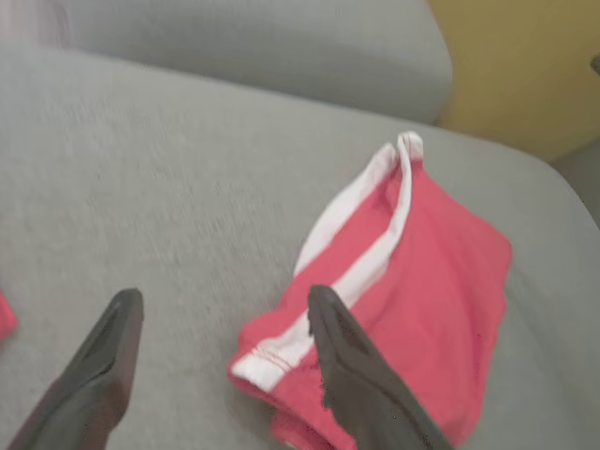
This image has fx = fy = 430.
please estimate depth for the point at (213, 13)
The camera is separated from the point at (213, 13) by 50.4 centimetres.
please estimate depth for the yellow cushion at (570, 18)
The camera is separated from the yellow cushion at (570, 18) by 72.7 centimetres.
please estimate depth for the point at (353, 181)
The camera is separated from the point at (353, 181) by 39.9 centimetres.
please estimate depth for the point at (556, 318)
The camera is separated from the point at (556, 318) by 45.8 centimetres.
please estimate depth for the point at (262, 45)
The camera is separated from the point at (262, 45) by 52.9 centimetres.
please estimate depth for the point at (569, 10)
The camera is separated from the point at (569, 10) by 73.1 centimetres.
